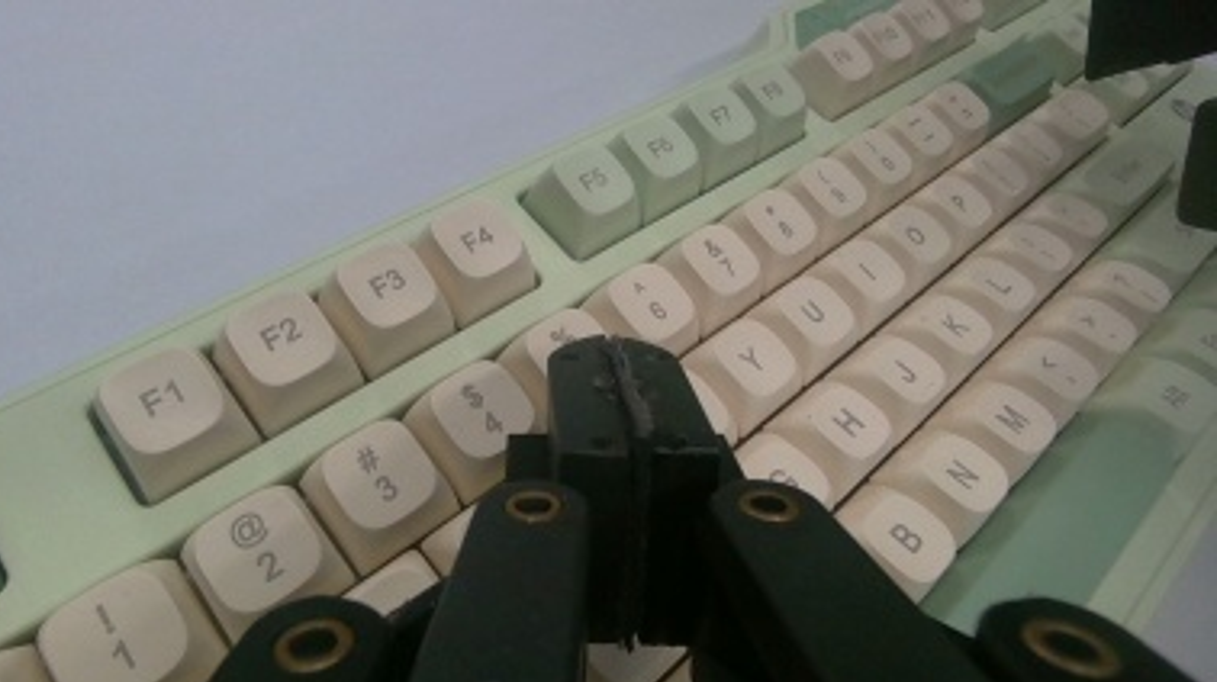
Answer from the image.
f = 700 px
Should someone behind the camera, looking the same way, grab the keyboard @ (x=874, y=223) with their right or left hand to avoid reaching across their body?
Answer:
right
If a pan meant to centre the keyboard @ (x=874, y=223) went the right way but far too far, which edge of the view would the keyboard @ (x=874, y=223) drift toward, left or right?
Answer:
left
